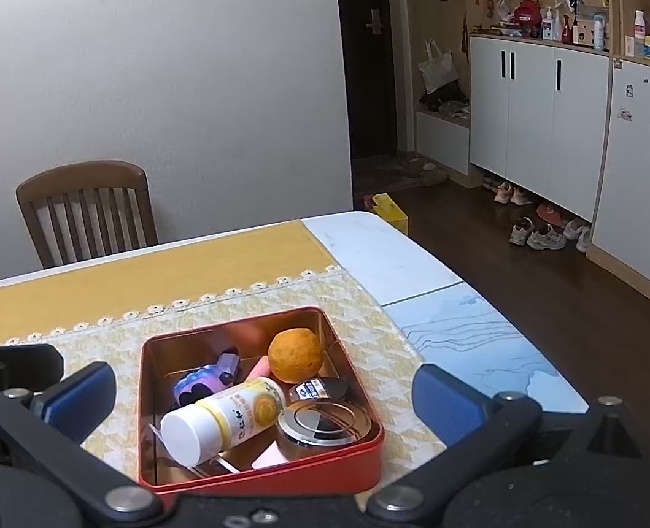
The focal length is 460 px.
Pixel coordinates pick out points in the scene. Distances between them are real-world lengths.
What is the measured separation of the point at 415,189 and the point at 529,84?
1033 millimetres

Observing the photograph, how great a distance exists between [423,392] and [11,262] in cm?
151.9

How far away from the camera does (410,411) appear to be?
410mm

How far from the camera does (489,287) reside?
1889 millimetres

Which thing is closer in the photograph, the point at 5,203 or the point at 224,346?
the point at 224,346

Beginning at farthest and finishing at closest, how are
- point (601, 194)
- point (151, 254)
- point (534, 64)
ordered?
1. point (534, 64)
2. point (601, 194)
3. point (151, 254)

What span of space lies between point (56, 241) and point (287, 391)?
115.6cm

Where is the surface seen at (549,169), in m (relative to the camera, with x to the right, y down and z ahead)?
(1.173, -0.479, 2.136)

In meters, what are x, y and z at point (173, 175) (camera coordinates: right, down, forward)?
(-0.463, -0.274, 1.338)

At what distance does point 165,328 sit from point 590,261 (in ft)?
6.933

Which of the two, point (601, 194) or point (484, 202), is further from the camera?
point (484, 202)

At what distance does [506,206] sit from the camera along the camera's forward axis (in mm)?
2547

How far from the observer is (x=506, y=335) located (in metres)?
0.498

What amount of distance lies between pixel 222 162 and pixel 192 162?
96 mm

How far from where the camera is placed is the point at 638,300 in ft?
5.549

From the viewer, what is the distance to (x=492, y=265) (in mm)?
2035

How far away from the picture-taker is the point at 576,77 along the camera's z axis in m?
1.767

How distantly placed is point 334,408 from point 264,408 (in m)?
0.059

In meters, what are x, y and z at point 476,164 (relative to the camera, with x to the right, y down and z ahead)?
(0.955, -0.610, 2.701)

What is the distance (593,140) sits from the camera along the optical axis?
1.801 meters

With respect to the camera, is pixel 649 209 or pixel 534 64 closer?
pixel 649 209

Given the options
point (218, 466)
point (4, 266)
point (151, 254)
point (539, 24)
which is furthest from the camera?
point (539, 24)

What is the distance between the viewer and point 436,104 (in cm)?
303.5
